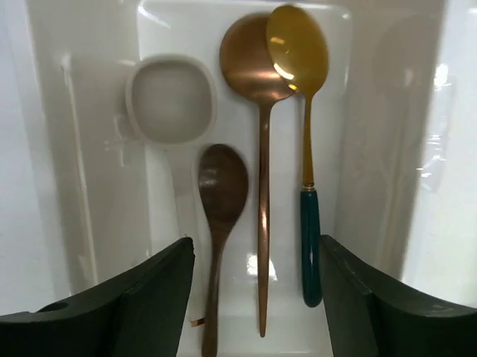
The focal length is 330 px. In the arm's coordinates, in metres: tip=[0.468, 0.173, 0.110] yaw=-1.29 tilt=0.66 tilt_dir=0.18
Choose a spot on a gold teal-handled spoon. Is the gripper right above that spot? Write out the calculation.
Gold teal-handled spoon: at (297, 41)
Where the gripper would land: (251, 210)
Error right in the image ≈ 0.026 m
Error up in the image ≈ 0.096 m
Image right, in the arm's axes = (cos(yaw), sin(yaw)) = (cos(-1.29), sin(-1.29)) = (0.277, -0.961)
Image up, in the arm's axes = (-sin(yaw), cos(yaw)) = (0.961, 0.277)
Move = error right × image right + error up × image up = 0.026 × (0.277, -0.961) + 0.096 × (0.961, 0.277) = (0.099, 0.002) m
Goal = tip + move = (0.468, 0.173) + (0.099, 0.002) = (0.567, 0.175) m
Length of the move = √(0.099² + 0.002²) = 0.099 m
Lined up (within 0.02 m)? 0.099 ≥ 0.02, so no
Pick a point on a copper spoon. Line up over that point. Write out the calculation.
Copper spoon: at (253, 58)
Where the gripper would land: (251, 210)
Error right in the image ≈ 0.002 m
Error up in the image ≈ 0.088 m
Image right, in the arm's axes = (cos(yaw), sin(yaw)) = (cos(-1.29), sin(-1.29)) = (0.277, -0.961)
Image up, in the arm's axes = (-sin(yaw), cos(yaw)) = (0.961, 0.277)
Move = error right × image right + error up × image up = 0.002 × (0.277, -0.961) + 0.088 × (0.961, 0.277) = (0.085, 0.022) m
Goal = tip + move = (0.468, 0.173) + (0.085, 0.022) = (0.553, 0.195) m
Length of the move = √(0.085² + 0.022²) = 0.088 m
Already lined up (within 0.02 m)? 0.088 ≥ 0.02, so no
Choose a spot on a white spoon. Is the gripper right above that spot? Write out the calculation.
White spoon: at (170, 95)
Where the gripper would land: (251, 210)
Error right in the image ≈ -0.040 m
Error up in the image ≈ 0.069 m
Image right, in the arm's axes = (cos(yaw), sin(yaw)) = (cos(-1.29), sin(-1.29)) = (0.277, -0.961)
Image up, in the arm's axes = (-sin(yaw), cos(yaw)) = (0.961, 0.277)
Move = error right × image right + error up × image up = -0.040 × (0.277, -0.961) + 0.069 × (0.961, 0.277) = (0.055, 0.058) m
Goal = tip + move = (0.468, 0.173) + (0.055, 0.058) = (0.523, 0.231) m
Length of the move = √(0.055² + 0.058²) = 0.080 m
Lined up (within 0.02 m)? 0.080 ≥ 0.02, so no
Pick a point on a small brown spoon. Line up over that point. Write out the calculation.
Small brown spoon: at (222, 178)
Where the gripper would land: (251, 210)
Error right in the image ≈ -0.016 m
Error up in the image ≈ 0.023 m
Image right, in the arm's axes = (cos(yaw), sin(yaw)) = (cos(-1.29), sin(-1.29)) = (0.277, -0.961)
Image up, in the arm's axes = (-sin(yaw), cos(yaw)) = (0.961, 0.277)
Move = error right × image right + error up × image up = -0.016 × (0.277, -0.961) + 0.023 × (0.961, 0.277) = (0.018, 0.022) m
Goal = tip + move = (0.468, 0.173) + (0.018, 0.022) = (0.486, 0.195) m
Length of the move = √(0.018² + 0.022²) = 0.028 m
Already lined up (within 0.02 m)? 0.028 ≥ 0.02, so no
